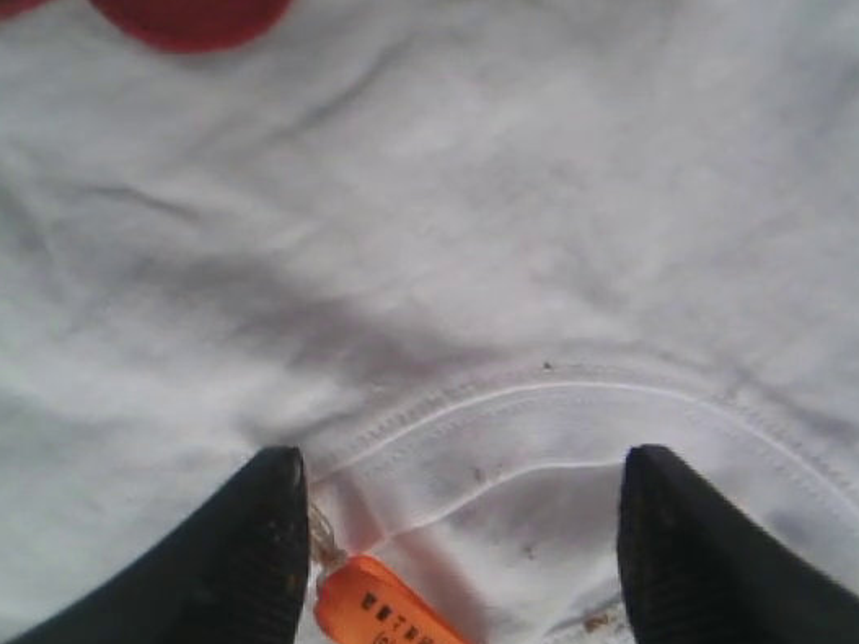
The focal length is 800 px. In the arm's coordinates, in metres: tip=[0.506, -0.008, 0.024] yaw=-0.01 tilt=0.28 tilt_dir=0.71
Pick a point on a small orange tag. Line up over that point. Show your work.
Small orange tag: pixel (393, 635)
Where the gripper would land: (426, 421)
Gap right in the image ≈ -0.009 m
Gap up in the image ≈ -0.033 m
Image right, in the arm's axes = (cos(yaw), sin(yaw)) = (cos(-0.01), sin(-0.01)) = (1.000, -0.010)
Image up, in the arm's axes = (-sin(yaw), cos(yaw)) = (0.010, 1.000)
Move = gap right * image right + gap up * image up = -0.009 * (1.000, -0.010) + (-0.033) * (0.010, 1.000) = (-0.009, -0.033) m
New position = tip + move = (0.506, -0.008) + (-0.009, -0.033) = (0.497, -0.041) m
Distance to move = sqrt((-0.009)^2 + (-0.033)^2) = 0.034 m
Lined up to begin with (within 0.02 m)? 0.034 >= 0.02, so no
